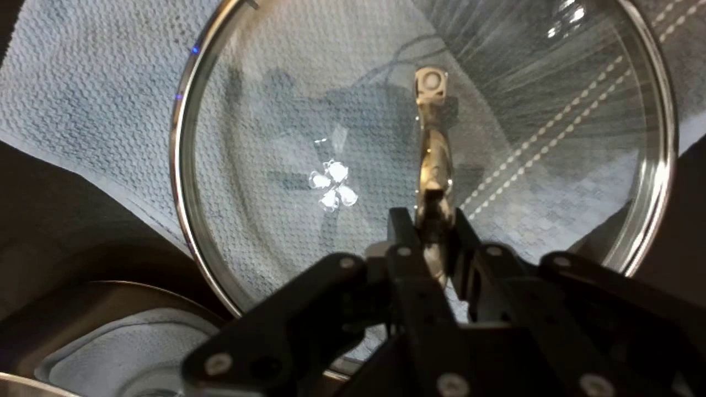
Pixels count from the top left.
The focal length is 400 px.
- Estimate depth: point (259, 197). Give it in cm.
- Point (259, 197) sits about 26.3 cm away.
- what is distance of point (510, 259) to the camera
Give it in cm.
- Close to 12.5 cm.
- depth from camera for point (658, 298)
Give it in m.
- 0.104 m or so.
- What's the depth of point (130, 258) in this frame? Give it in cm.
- Maybe 29.3 cm.
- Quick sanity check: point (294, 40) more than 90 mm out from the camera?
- yes
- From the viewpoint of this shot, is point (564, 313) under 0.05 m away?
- no
